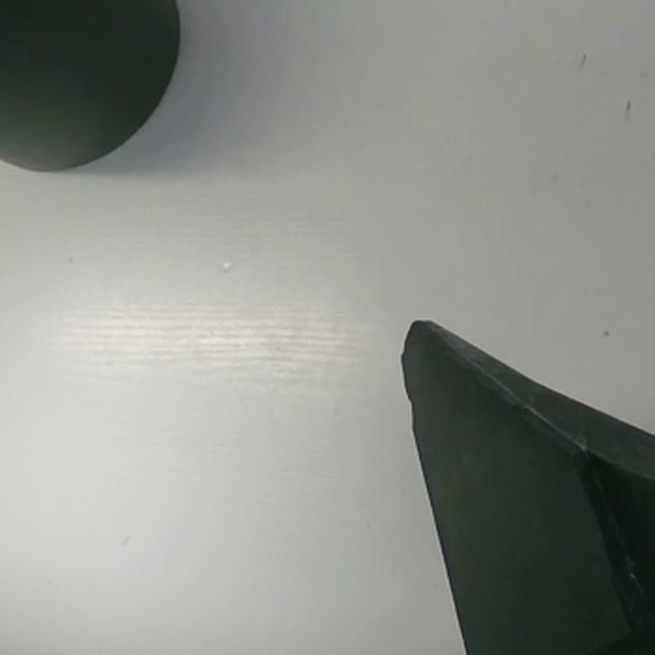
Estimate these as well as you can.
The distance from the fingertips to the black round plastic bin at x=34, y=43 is 10 in.
